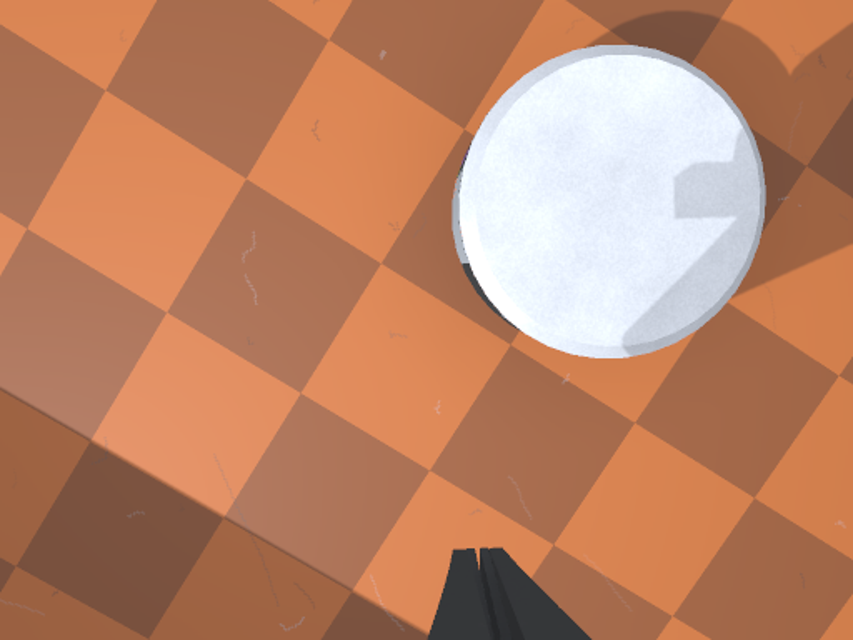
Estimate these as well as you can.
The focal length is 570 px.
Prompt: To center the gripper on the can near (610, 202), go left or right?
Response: right

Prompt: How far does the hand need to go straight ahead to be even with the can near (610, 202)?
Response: 4.9 cm

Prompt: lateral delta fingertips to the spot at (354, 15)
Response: left 3.1 cm

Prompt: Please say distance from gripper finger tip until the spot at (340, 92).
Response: 14.8 cm

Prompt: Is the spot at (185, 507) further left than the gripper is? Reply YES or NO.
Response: YES

